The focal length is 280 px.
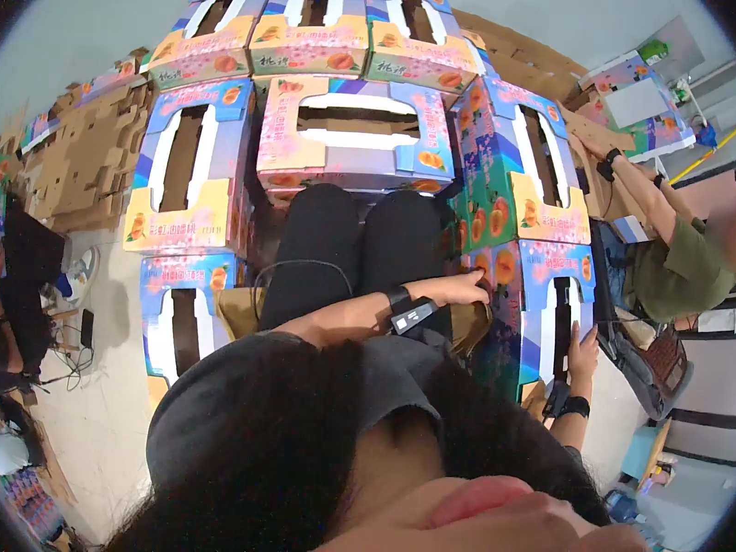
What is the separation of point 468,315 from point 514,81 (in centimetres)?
122.1

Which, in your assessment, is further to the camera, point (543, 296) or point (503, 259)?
point (503, 259)

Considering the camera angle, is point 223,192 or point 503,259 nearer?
point 223,192

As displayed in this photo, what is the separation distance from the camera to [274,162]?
479mm

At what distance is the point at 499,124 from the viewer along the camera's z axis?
48.1 cm

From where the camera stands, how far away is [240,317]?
1.550 ft

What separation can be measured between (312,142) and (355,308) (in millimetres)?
323

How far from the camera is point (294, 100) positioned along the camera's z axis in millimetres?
488

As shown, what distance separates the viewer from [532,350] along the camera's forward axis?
44.9 centimetres

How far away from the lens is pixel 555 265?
1.535ft

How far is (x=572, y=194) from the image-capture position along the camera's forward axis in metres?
0.489

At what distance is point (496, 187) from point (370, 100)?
1.060 ft

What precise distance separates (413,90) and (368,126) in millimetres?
140

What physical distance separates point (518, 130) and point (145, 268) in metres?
0.874

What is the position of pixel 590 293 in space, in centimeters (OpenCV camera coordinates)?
(49.3, 4.0, 48.0)

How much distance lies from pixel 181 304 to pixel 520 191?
0.723 meters

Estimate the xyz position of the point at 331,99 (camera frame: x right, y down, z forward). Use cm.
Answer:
(-7.6, -37.2, 50.6)

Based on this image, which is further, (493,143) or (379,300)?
(493,143)

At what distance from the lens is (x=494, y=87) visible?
1.571 feet

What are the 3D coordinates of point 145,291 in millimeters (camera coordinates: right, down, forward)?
(-490, 36, 479)

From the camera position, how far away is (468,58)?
0.485 meters
